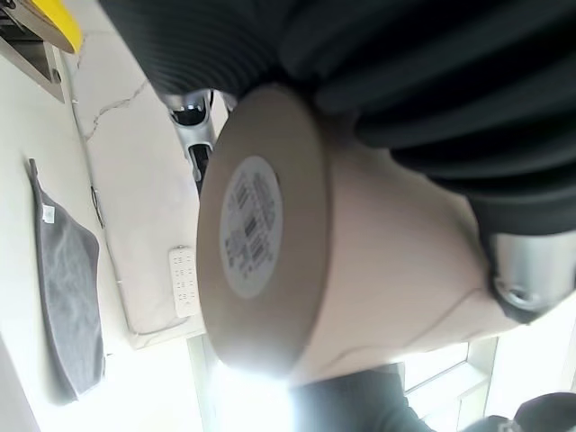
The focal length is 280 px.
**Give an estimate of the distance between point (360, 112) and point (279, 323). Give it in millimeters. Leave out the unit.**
57

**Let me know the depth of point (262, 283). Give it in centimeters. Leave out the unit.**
8.2

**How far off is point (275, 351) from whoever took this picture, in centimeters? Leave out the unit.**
7.6

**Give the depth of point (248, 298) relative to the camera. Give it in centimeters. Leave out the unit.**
8.6

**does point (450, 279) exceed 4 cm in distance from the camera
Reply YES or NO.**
YES

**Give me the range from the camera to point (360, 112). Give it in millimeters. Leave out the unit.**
64

